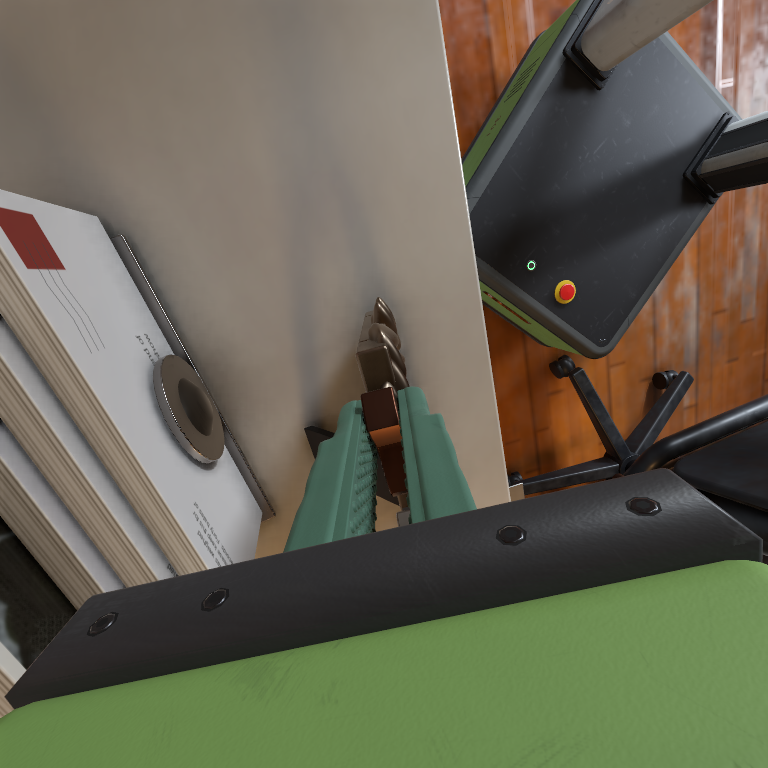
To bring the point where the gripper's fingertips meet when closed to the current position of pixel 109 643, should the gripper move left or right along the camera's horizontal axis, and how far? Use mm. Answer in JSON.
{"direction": "left", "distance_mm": 46}

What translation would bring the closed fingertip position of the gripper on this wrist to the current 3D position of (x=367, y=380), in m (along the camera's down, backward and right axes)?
(-0.017, -0.010, -0.009)

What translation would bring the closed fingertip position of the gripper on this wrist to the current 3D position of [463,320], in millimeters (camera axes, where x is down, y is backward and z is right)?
(-70, -163, 67)

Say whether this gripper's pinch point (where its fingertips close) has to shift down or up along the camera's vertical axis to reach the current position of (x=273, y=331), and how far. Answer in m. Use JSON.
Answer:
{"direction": "up", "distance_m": 0.057}

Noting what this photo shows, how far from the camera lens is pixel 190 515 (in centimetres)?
23.1

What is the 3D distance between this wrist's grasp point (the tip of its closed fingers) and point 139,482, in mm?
133

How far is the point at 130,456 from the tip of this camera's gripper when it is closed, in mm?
132

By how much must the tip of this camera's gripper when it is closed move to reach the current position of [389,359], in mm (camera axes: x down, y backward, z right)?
(-27, -7, 1)

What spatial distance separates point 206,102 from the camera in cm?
27.4

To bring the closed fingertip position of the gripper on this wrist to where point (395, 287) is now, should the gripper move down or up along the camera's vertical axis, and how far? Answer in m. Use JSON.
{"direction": "up", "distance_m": 0.094}

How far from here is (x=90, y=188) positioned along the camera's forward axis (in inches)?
10.78

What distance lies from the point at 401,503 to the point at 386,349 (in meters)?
0.085

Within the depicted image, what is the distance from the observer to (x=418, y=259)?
12.90 inches

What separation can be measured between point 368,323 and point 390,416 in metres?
0.116

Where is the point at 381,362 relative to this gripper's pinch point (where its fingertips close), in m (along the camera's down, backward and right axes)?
(-0.026, -0.007, -0.003)

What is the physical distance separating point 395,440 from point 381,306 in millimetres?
102

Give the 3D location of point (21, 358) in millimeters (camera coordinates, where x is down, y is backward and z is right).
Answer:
(-11, -181, -162)

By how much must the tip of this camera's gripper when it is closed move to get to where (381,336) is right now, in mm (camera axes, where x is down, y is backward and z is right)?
(-39, -11, -3)

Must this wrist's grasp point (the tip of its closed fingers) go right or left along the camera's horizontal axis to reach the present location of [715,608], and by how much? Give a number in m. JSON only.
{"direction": "right", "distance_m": 0.035}

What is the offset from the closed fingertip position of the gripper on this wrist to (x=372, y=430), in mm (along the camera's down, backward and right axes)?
(3, 27, -6)
